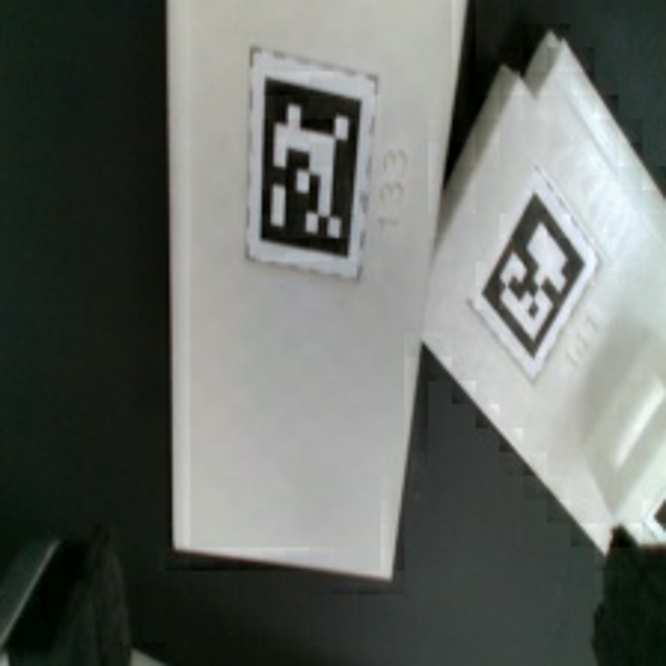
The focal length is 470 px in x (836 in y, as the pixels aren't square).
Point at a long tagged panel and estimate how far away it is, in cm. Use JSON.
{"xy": [298, 283], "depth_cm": 10.6}
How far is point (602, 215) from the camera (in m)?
0.12
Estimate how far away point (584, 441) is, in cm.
14.0
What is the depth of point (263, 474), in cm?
11.7
